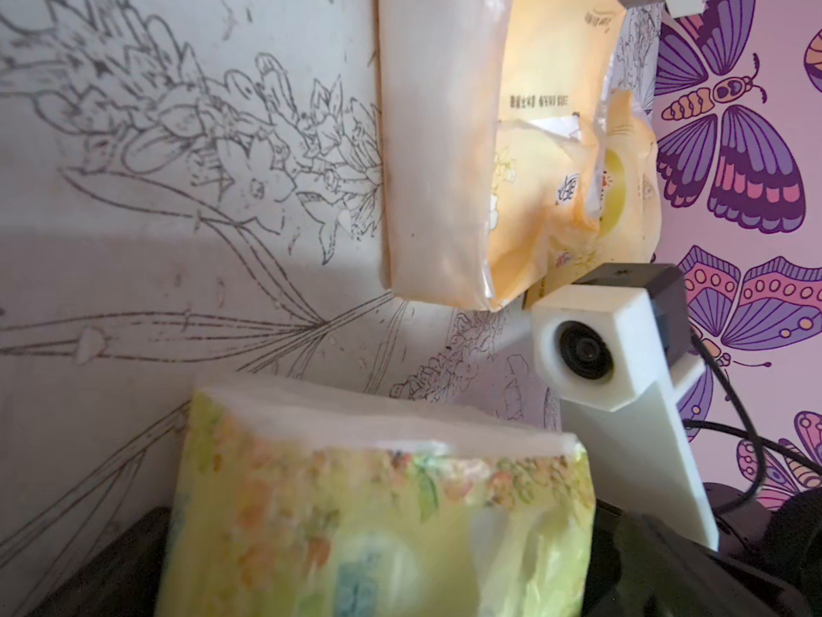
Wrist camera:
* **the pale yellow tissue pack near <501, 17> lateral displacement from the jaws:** Right by 2.3 centimeters.
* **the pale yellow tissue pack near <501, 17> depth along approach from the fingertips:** 6.3 centimeters.
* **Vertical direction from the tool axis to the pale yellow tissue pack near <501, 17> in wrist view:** Up.
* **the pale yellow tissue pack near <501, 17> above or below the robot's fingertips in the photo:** Above.
